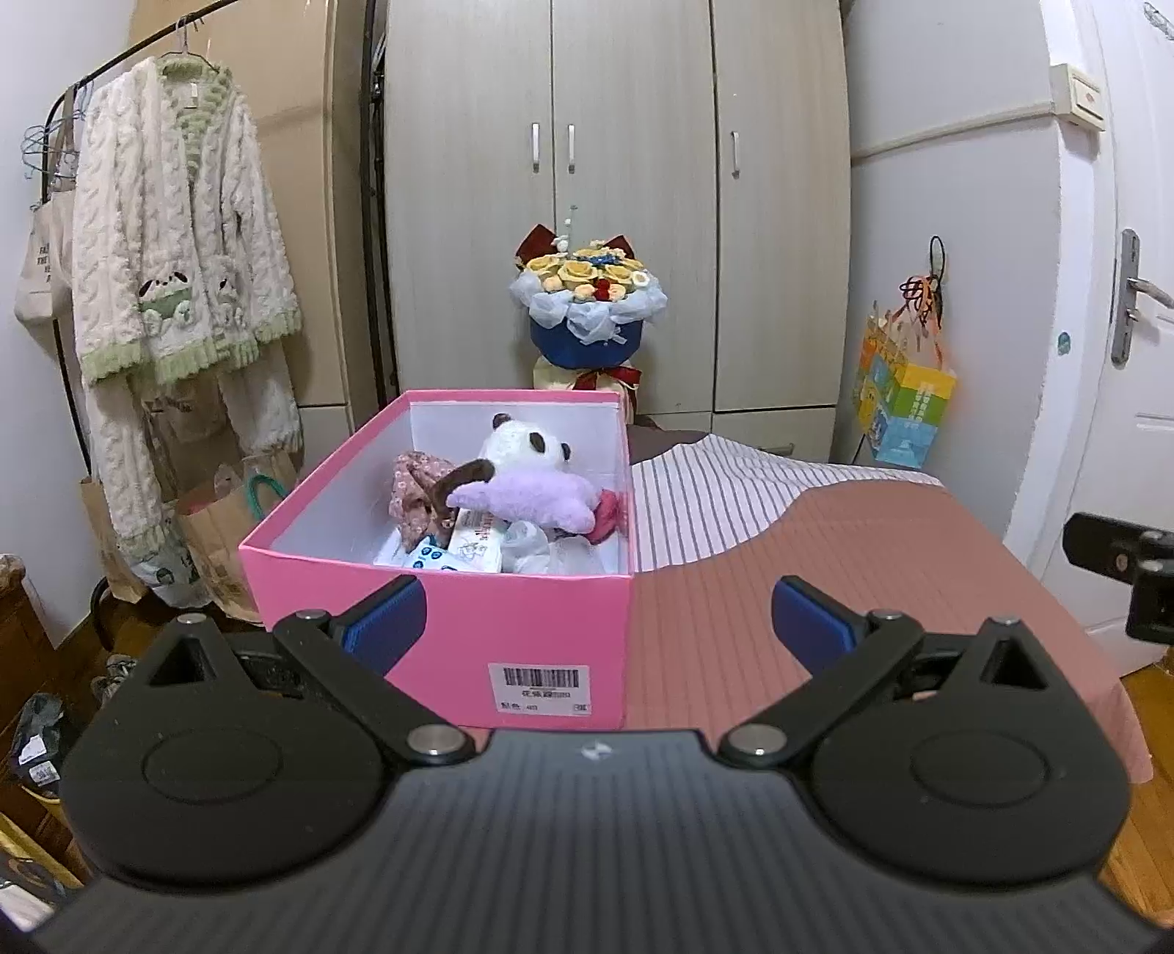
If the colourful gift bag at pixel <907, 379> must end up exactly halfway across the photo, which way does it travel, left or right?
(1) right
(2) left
(2) left
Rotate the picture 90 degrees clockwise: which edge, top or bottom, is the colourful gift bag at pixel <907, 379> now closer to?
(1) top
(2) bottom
(2) bottom
